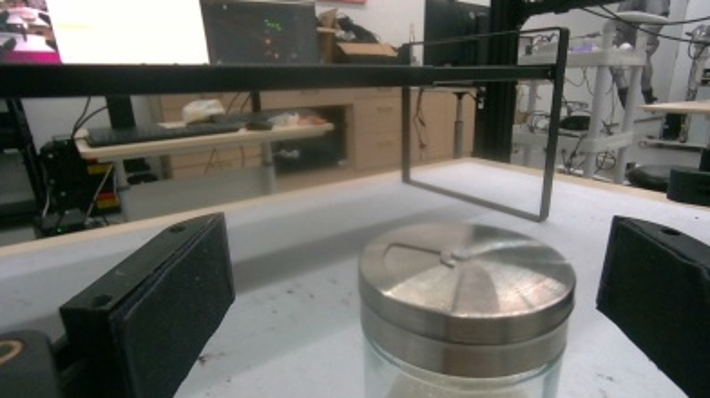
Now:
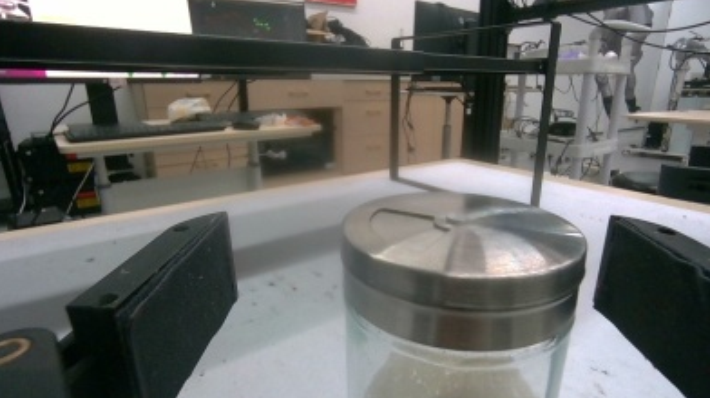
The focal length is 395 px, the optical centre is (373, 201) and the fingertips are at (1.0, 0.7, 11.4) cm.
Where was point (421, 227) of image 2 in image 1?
[429, 263]
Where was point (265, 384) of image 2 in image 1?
[287, 389]
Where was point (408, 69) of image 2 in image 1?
[417, 83]
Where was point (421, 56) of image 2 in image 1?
[429, 70]
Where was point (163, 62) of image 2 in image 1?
[175, 89]
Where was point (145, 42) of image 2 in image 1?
[157, 74]
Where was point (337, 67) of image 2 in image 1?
[349, 85]
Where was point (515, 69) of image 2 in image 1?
[523, 77]
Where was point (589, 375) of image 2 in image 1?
[594, 381]
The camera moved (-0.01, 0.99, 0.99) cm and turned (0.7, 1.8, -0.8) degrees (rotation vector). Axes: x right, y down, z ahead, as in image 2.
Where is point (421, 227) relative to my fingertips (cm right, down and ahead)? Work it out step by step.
Same point in image 1: (429, 263)
Lens distortion: small
With the camera's turn undone = (429, 263) rotated by (-0.7, -1.8, 0.8) degrees = (416, 268)
Disparity in y = 268 − 227 = 41 px
Pixels from centre = 268 − 201 = 67 px
Depth = (focal length × move down − pixels from centre × move ahead) ÷ disparity = (395 × 0.99 − 67 × 0.99) ÷ 41 = (391.05 − 66.33) ÷ 41 = 324.72 ÷ 41 = 7.9 cm
Right of the camera = (x − centre x) × depth ÷ focal length = (421 − 373) × 7.9 ÷ 395 = 1.0 cm
Down from the camera = (y − centre y) × depth ÷ focal length = (227 − 201) × 7.9 ÷ 395 = 0.5 cm
From the fingertips = (right, down, depth) − fingertips = (1.0, 0.5, 7.9) − (1.0, 0.7, 11.4) = (0.0, -0.2, -3.5) cm
Between the fingers? maybe
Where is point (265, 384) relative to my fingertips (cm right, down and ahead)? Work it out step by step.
Same point in image 1: (287, 389)
Lens distortion: small
With the camera's turn undone = (287, 389) rotated by (-0.7, -1.8, 0.8) degrees = (271, 395)
Disparity in y = 395 − 384 = 11 px
Pixels from centre = 395 − 201 = 194 px
Depth = (focal length × move down − pixels from centre × move ahead) ÷ disparity = (395 × 0.99 − 194 × 0.99) ÷ 11 = (391.05 − 192.06) ÷ 11 = 198.99 ÷ 11 = 18.1 cm
Right of the camera = (x − centre x) × depth ÷ focal length = (265 − 373) × 18.1 ÷ 395 = -4.9 cm
Down from the camera = (y − centre y) × depth ÷ focal length = (384 − 201) × 18.1 ÷ 395 = 8.4 cm
From the fingertips = (right, down, depth) − fingertips = (-4.9, 8.4, 18.1) − (1.0, 0.7, 11.4) = (-5.9, 7.7, 6.7) cm
Between the fingers? no
